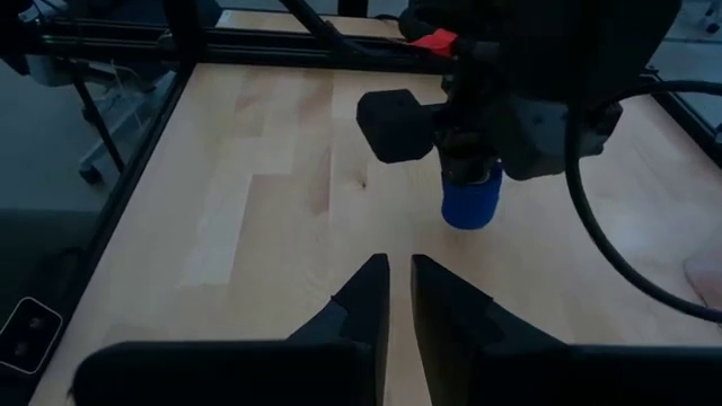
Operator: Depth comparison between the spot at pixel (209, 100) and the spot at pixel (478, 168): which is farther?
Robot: spot at pixel (209, 100)
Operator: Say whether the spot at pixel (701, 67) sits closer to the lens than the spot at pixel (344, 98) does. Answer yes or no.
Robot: no
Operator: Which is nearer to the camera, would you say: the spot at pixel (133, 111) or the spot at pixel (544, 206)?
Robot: spot at pixel (544, 206)
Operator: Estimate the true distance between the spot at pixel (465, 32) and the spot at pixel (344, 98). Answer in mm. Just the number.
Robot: 295
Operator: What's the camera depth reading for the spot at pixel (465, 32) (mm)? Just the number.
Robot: 235
